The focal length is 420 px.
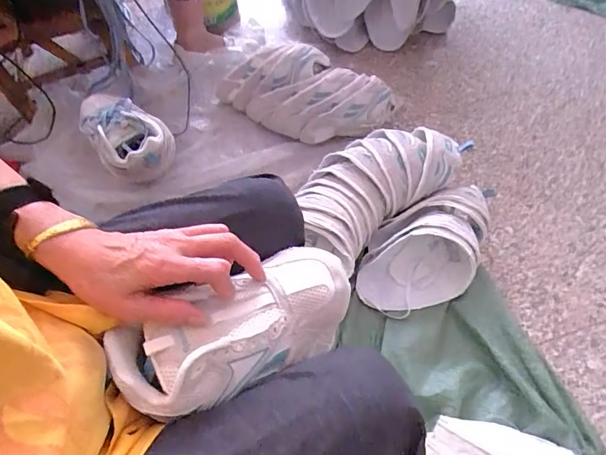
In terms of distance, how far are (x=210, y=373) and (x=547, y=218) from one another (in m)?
0.864

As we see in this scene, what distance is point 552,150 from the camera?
1028mm

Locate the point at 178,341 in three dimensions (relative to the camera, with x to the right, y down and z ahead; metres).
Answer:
(-0.104, 0.095, 0.349)

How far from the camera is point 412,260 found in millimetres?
827

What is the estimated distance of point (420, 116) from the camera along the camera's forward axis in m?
1.086

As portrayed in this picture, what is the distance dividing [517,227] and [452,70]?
0.537 m

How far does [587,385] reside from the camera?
739 millimetres

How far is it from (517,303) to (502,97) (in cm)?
61.1

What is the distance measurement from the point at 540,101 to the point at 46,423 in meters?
1.280

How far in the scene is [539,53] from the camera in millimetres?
1242

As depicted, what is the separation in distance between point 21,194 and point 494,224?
2.813ft

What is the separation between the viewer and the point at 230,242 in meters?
0.370

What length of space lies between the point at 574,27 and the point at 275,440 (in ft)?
5.096

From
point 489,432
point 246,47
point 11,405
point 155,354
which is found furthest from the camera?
point 246,47

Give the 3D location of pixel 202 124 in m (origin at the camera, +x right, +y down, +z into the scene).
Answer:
(-0.245, -0.250, 1.018)

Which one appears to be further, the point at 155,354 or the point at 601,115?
the point at 601,115

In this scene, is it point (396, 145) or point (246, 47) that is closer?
point (396, 145)

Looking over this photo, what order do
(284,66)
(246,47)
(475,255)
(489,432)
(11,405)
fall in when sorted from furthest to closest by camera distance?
1. (246,47)
2. (284,66)
3. (475,255)
4. (489,432)
5. (11,405)

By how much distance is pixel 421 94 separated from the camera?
116.5 centimetres

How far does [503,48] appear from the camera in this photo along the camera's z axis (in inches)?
48.29

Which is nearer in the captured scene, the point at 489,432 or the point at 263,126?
the point at 489,432

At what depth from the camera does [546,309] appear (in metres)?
0.809

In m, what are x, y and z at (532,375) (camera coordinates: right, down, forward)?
(0.394, 0.253, 0.716)
